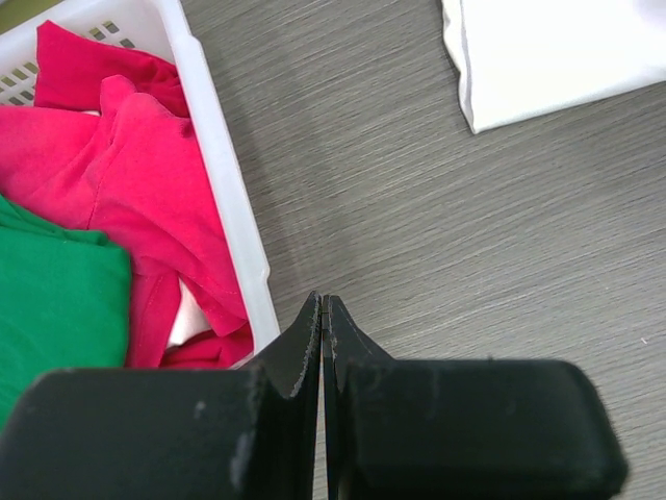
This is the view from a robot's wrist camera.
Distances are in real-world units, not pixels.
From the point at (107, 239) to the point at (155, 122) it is 7.1 cm.
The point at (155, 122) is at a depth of 22.8 cm.
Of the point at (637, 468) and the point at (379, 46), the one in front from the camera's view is the point at (637, 468).
